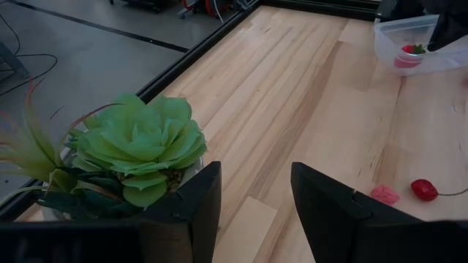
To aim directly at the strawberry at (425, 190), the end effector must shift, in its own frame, down.
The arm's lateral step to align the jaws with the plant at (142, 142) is 78 mm left.
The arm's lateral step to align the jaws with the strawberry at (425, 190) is 209 mm right.
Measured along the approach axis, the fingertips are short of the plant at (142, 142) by 62 mm.
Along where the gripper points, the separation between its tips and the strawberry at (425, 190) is 137 mm.
